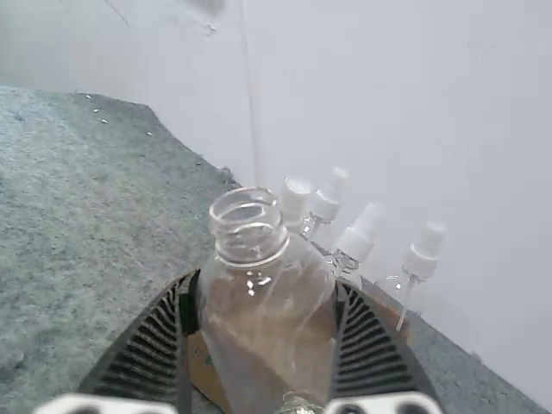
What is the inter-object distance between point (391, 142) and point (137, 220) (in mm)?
345

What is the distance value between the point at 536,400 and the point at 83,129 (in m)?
0.727

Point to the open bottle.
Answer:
(259, 284)

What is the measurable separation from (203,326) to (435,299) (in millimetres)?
496

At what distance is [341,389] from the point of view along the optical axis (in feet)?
0.272

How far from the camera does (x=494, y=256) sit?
19.34 inches

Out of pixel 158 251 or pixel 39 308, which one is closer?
pixel 39 308

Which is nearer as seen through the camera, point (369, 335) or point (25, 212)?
point (369, 335)

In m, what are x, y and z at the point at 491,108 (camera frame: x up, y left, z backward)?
(0.117, -0.244, -0.460)

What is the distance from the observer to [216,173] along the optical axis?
68.2 centimetres

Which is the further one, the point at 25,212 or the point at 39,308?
the point at 25,212

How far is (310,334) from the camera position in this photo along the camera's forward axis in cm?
11.5

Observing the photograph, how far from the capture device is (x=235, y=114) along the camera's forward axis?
67.7cm

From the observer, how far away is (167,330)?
0.329 ft

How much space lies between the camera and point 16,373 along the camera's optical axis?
238mm

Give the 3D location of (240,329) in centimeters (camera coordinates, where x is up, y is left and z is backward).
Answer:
(-3.6, 1.3, -11.3)

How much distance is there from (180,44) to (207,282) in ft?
2.264

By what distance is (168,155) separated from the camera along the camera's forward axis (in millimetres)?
653
